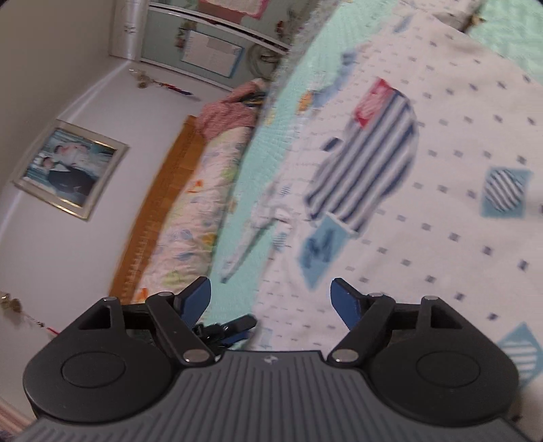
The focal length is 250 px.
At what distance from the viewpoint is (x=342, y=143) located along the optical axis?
0.267m

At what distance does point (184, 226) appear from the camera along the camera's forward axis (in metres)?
1.030

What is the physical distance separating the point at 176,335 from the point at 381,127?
0.218 meters

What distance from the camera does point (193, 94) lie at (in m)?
2.316

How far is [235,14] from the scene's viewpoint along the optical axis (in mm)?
1755

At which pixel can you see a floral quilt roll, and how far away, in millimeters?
(197, 210), 1074 millimeters

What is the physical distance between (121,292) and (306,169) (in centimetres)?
143.6

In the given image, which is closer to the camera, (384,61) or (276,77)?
(384,61)

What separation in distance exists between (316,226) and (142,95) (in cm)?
258.4

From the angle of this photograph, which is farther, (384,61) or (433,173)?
(384,61)

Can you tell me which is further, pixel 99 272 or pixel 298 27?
pixel 298 27

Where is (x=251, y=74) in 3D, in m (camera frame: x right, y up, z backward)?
(-0.215, 1.558, -2.348)

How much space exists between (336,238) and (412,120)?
0.119 m

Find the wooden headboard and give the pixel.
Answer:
(160, 210)

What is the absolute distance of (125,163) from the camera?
5.786ft

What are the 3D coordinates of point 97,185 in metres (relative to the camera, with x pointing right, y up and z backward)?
(-1.350, 0.281, -1.600)

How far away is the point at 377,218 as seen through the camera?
0.563 ft

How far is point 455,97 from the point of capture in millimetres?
118

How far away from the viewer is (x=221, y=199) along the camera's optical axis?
112.4 cm
